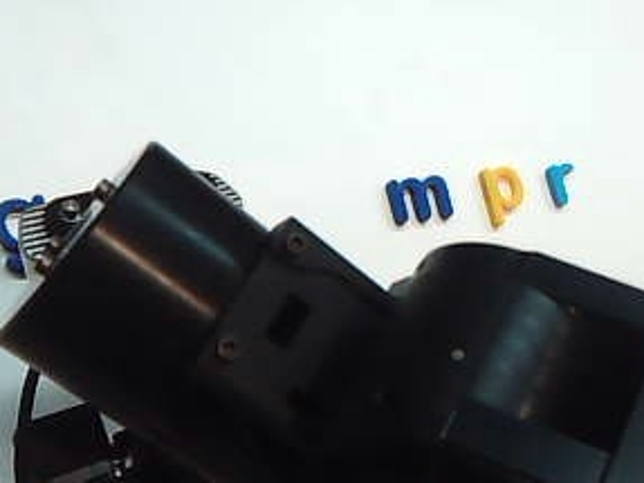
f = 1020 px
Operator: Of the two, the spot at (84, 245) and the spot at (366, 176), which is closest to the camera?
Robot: the spot at (84, 245)
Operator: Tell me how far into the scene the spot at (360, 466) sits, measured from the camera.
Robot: approx. 0.210 m
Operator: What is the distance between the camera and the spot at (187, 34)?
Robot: approx. 0.510 m
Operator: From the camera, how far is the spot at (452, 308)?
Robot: approx. 0.208 m
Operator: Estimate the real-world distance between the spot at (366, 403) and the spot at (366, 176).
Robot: approx. 0.312 m
